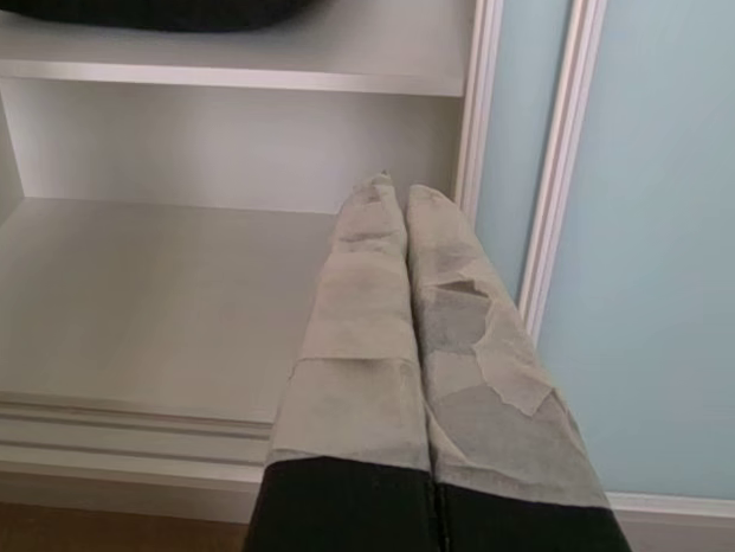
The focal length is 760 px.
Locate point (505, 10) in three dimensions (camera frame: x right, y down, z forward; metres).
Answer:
(0.104, -0.201, 0.575)

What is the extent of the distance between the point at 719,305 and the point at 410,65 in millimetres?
368

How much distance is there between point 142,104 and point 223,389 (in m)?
0.519

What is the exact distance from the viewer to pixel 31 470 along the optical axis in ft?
3.011

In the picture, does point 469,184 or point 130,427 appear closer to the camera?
point 469,184

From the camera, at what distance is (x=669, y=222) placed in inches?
26.92

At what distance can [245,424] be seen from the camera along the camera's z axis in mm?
963

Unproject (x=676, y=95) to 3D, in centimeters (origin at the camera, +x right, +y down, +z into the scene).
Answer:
(24.5, -14.3, 61.2)

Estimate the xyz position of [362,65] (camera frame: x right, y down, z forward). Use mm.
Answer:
(-5, -195, 705)

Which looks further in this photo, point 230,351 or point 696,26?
point 230,351

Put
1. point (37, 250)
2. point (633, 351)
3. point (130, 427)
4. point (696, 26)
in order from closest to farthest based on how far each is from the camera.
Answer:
1. point (696, 26)
2. point (633, 351)
3. point (130, 427)
4. point (37, 250)

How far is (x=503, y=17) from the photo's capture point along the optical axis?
22.76 inches

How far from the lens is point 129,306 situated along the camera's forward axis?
1.138 meters

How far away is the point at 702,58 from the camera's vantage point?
592 millimetres

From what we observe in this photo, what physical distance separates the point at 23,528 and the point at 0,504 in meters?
0.056

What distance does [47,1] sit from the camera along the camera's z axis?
73.0 centimetres

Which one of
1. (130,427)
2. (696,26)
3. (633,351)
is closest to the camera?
(696,26)

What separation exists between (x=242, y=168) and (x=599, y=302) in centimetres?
73.3

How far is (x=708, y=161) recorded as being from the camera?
0.646 meters

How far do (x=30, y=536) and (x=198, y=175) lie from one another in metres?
0.637

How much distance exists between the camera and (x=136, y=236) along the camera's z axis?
4.179 feet

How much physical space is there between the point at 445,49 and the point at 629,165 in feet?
0.699

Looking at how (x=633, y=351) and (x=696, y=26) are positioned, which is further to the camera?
(x=633, y=351)
